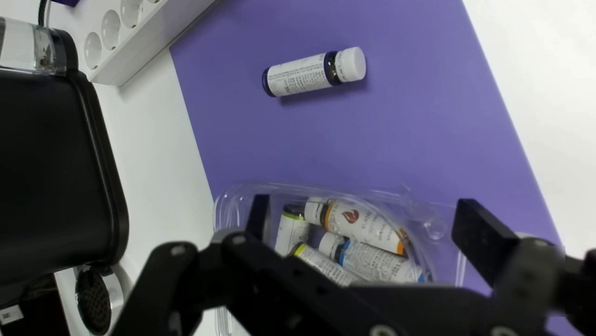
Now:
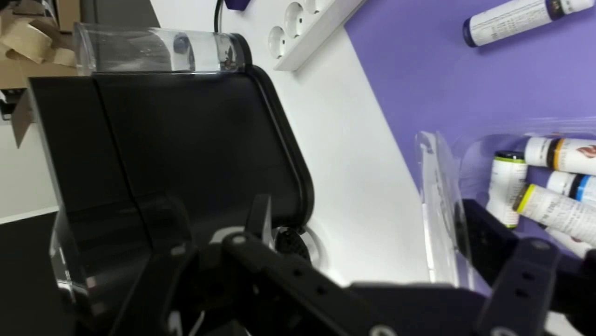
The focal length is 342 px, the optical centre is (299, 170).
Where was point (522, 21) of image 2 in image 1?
[307, 80]
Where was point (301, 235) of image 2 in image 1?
[104, 277]
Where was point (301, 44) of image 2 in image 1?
[118, 58]
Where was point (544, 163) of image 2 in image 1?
[318, 222]
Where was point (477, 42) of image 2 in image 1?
[274, 93]
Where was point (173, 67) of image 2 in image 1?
out of view
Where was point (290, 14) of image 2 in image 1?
[110, 22]
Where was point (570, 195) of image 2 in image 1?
[335, 258]
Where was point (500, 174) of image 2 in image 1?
[283, 229]
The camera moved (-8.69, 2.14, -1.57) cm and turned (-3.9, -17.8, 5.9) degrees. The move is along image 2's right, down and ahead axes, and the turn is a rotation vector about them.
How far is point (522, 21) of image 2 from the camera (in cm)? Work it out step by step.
Match in image 1: (307, 80)
Lens distortion: small
Corrected for the turn = (307, 80) rotated by (3.9, 17.8, -5.9) degrees = (407, 43)
Shift in x = 407 - 522 = -115 px
Pixels from centre = 407 - 299 = 108 px
Depth = (focal length · move right - pixels from centre · move ahead) / shift = (342 · (-8.69) - 108 · (-1.57)) / (-115) = (-2971.98 - (-169.56)) / (-115) = -2802.42 / (-115) = 24.4 cm
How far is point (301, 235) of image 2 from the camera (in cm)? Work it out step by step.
Match in image 1: (104, 277)
Lens distortion: small
Corrected for the turn = (104, 277) rotated by (3.9, 17.8, -5.9) degrees = (238, 254)
Shift in x = 238 - 301 = -63 px
Pixels from centre = 238 - 299 = -61 px
Depth = (focal length · move right - pixels from centre · move ahead) / shift = (342 · (-8.69) - (-61) · (-1.57)) / (-63) = (-2971.98 - 95.77) / (-63) = -3067.75 / (-63) = 48.7 cm
